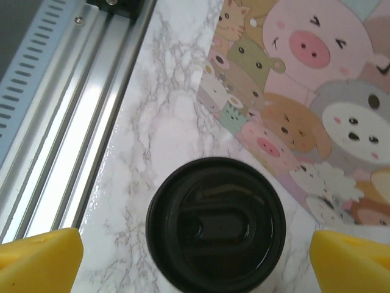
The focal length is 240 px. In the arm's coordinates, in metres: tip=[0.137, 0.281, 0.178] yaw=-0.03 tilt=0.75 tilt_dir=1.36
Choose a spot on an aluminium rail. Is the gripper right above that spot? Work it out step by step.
Aluminium rail: pixel (73, 91)
Going straight down, the gripper lands at: (183, 233)
Gap right in the picture ≈ -0.118 m
Gap up in the picture ≈ 0.149 m
Picture right, in the arm's axes = (cos(yaw), sin(yaw)) = (cos(-0.03), sin(-0.03)) = (1.000, -0.030)
Picture up, in the arm's axes = (-sin(yaw), cos(yaw)) = (0.030, 1.000)
Move = gap right × picture right + gap up × picture up = -0.118 × (1.000, -0.030) + 0.149 × (0.030, 1.000) = (-0.114, 0.153) m
Target = tip + move = (0.137, 0.281) + (-0.114, 0.153) = (0.023, 0.434) m
Distance to move = √((-0.114)² + 0.153²) = 0.191 m
Lined up (within 0.02 m)? 0.191 ≥ 0.02, so no
